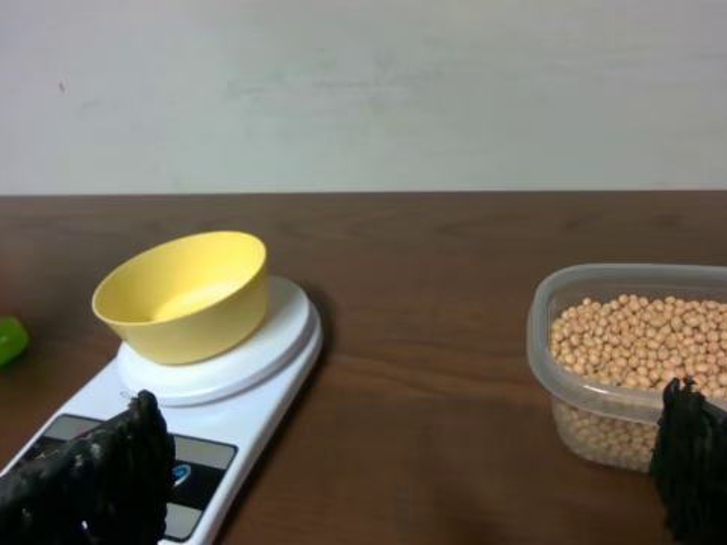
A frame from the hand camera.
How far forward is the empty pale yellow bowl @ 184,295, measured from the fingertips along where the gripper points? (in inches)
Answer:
11
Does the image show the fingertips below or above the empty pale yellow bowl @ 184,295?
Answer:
Below
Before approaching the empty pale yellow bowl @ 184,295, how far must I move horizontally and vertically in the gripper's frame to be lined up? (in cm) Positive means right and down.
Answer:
[-17, 11]
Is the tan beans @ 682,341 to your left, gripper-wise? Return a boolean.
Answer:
False
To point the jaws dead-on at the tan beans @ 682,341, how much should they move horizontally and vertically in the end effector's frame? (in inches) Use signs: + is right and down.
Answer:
[6, 3]
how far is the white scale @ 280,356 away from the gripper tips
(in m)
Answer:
0.24
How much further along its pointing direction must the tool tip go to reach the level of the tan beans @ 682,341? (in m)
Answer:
0.16
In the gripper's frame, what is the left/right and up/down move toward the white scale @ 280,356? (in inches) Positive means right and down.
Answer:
[-3, 5]
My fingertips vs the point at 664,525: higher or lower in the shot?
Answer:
Higher
